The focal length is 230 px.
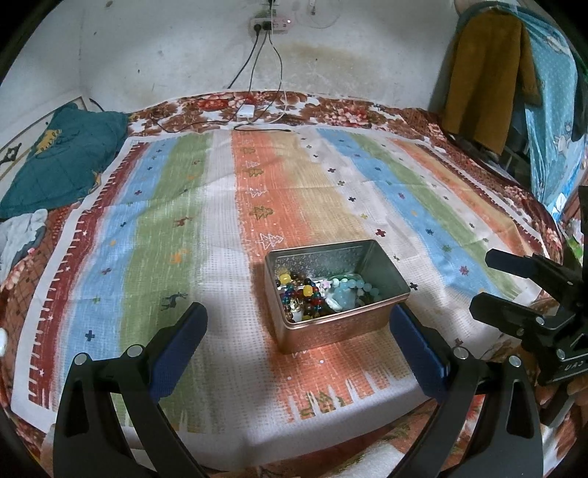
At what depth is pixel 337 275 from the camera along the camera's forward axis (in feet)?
1.00

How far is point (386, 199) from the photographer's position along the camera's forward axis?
47.1 cm

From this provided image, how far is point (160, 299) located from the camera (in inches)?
9.40

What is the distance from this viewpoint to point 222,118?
2.511ft

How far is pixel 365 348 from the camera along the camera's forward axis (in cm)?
23.0

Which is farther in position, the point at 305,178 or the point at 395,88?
the point at 395,88

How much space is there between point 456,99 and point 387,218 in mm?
1166

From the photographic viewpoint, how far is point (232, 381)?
186 millimetres

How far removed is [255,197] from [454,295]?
0.40 metres

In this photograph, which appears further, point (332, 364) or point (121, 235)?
point (121, 235)

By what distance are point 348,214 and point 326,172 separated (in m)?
0.16

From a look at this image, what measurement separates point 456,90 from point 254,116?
1145 mm

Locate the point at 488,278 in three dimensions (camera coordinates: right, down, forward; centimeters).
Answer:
(38.1, 7.0, 32.7)

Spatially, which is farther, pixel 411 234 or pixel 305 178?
pixel 305 178

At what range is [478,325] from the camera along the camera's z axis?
23.4cm

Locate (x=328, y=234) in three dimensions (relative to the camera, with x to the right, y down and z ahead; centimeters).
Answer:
(5.0, -1.5, 37.4)

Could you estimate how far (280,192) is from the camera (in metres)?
0.44

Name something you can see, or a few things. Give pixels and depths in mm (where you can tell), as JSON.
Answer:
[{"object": "striped cloth", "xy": [176, 205], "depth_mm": 369}, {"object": "pale blue bead bracelet", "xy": [347, 292]}, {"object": "teal quilt", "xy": [55, 161]}, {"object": "open metal tin", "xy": [386, 272], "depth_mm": 257}]
